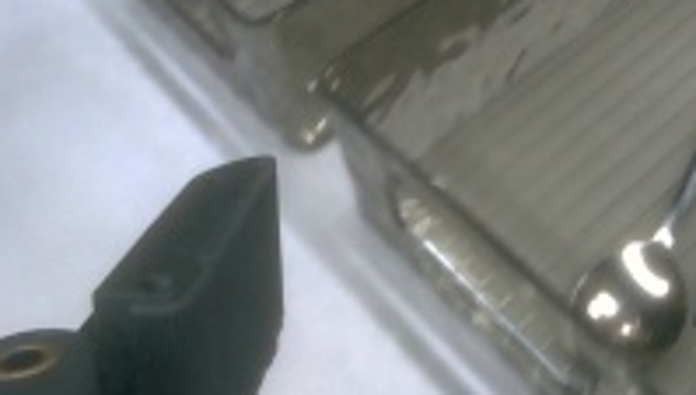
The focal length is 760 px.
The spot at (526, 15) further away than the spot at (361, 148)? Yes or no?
Yes
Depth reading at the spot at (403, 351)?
About 10.4 in
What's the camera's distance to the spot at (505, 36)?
About 11.4 in
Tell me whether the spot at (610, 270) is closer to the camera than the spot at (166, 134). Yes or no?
Yes
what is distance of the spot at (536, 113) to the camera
About 12.0 in
